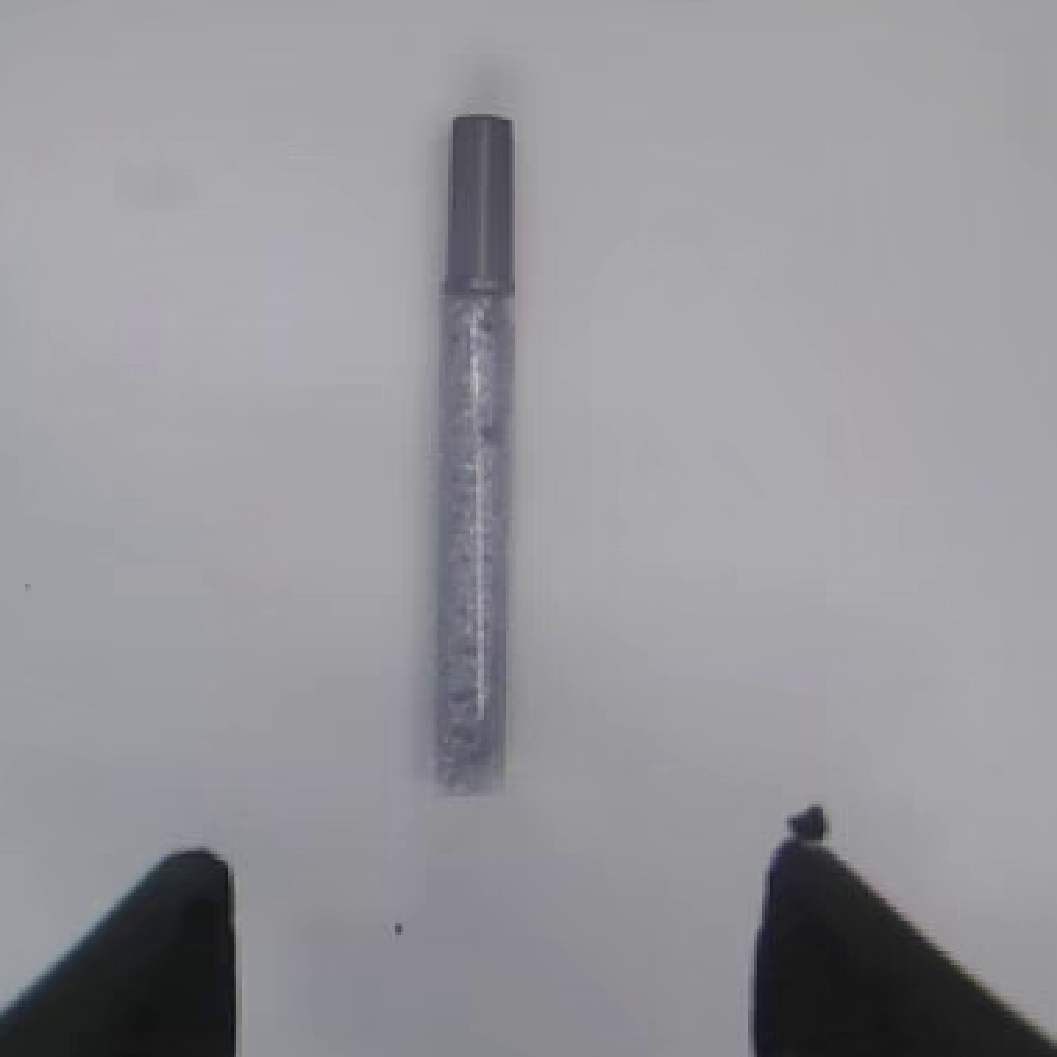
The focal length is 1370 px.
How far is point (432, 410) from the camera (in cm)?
26.9
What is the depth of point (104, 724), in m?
0.269
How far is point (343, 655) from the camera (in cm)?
27.2
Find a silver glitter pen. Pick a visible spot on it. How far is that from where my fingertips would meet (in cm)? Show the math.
Where the fingertips would meet: pixel (503, 990), depth ~ 12.0 cm
Silver glitter pen: pixel (479, 235), depth ~ 25.6 cm
Forward = object depth - fingertip depth = 25.6 - 12.0 = 13.6 cm
Right of the fingertips ~ -0.1 cm
Down from the fingertips ~ -10.1 cm
Straight-line distance = sqrt(forward**2 + right**2 + down**2) = sqrt(13.6**2 + (-0.1)**2 + (-10.1)**2) = 16.9 cm
